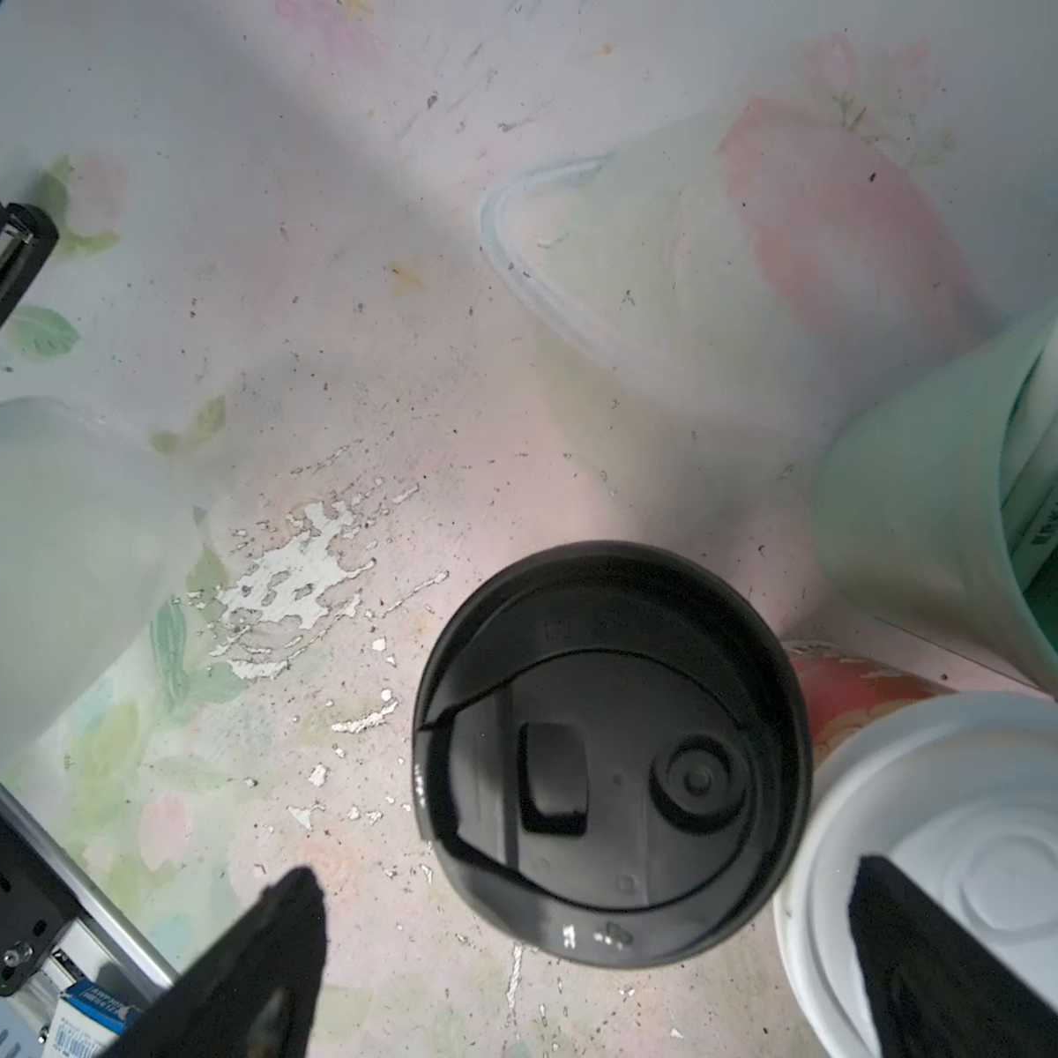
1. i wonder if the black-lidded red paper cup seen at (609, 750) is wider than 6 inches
Nope
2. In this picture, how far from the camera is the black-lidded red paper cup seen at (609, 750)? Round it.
5 inches
